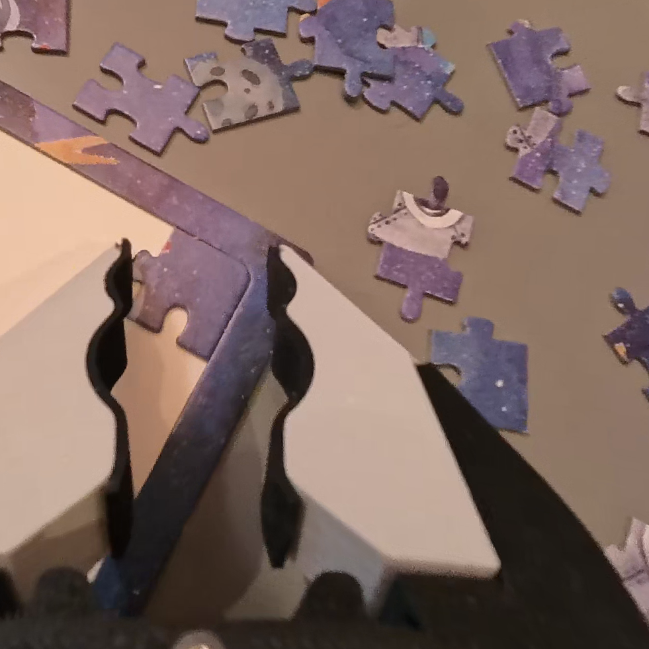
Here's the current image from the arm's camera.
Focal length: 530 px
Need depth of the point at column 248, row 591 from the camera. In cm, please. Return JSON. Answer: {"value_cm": 14}
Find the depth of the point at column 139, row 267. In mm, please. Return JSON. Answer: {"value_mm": 149}
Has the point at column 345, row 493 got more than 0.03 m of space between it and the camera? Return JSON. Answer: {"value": true}
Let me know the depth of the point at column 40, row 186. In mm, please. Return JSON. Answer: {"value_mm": 142}
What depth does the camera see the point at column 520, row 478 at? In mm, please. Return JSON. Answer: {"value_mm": 82}
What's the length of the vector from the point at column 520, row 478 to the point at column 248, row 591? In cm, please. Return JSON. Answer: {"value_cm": 9}
